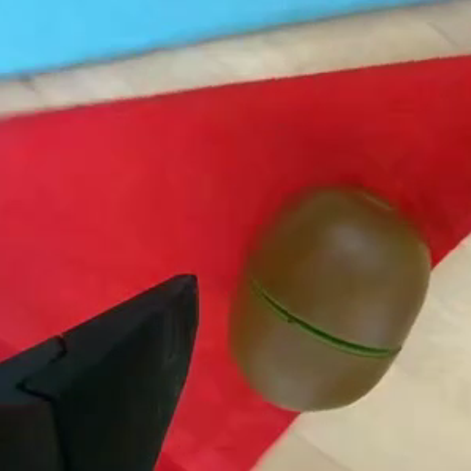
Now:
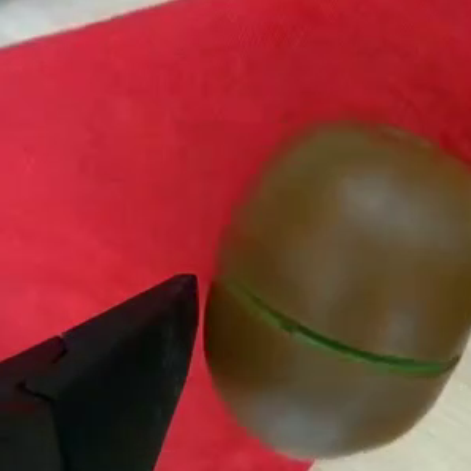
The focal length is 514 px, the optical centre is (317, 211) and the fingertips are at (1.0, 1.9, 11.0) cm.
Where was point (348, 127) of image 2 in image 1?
[339, 191]
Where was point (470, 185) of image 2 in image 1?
[415, 240]
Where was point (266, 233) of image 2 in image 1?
[280, 258]
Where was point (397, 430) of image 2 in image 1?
[354, 396]
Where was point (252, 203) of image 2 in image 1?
[270, 236]
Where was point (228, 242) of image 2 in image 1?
[251, 260]
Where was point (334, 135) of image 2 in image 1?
[329, 196]
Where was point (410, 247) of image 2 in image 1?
[374, 275]
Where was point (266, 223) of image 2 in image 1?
[279, 251]
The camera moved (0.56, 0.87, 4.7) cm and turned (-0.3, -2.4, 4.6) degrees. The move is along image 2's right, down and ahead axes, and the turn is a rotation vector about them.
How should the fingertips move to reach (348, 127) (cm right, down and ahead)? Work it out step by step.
Match in image 1: (339, 191)
Lens distortion: small
Without the rotation = (339, 191) rotated by (0.3, 2.4, -4.6) degrees = (359, 186)
Shift in y = 186 - 127 = 59 px
Pixels from centre = 186 - 211 = -25 px
Depth = (focal length * move down - pixels from centre * move ahead) / shift = (514 * 0.87 - (-25) * 4.7) / 59 = (447.18 - (-117.5)) / 59 = 564.68 / 59 = 9.6 cm
Right of the camera = (x - centre x) * depth / focal length = (348 - 317) * 9.6 / 514 = 0.6 cm
Down from the camera = (y - centre y) * depth / focal length = (127 - 211) * 9.6 / 514 = -1.6 cm
Offset = (right, down, depth) - fingertips = (0.6, -1.6, 9.6) - (1.0, 1.9, 11.0) = (-0.4, -3.5, -1.4) cm
Between the fingers? no
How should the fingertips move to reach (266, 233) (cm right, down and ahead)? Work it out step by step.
Match in image 1: (280, 258)
Lens distortion: small
Without the rotation = (280, 258) rotated by (0.3, 2.4, -4.6) degrees = (305, 257)
Shift in x = 305 - 266 = 39 px
Pixels from centre = 305 - 317 = -12 px
Depth = (focal length * move right - pixels from centre * move ahead) / shift = (514 * 0.56 - (-12) * 4.7) / 39 = (287.84 - (-56.4)) / 39 = 344.24 / 39 = 8.8 cm
Right of the camera = (x - centre x) * depth / focal length = (266 - 317) * 8.8 / 514 = -0.9 cm
Down from the camera = (y - centre y) * depth / focal length = (233 - 211) * 8.8 / 514 = 0.4 cm
Offset = (right, down, depth) - fingertips = (-0.9, 0.4, 8.8) - (1.0, 1.9, 11.0) = (-1.9, -1.5, -2.2) cm
Between the fingers? no
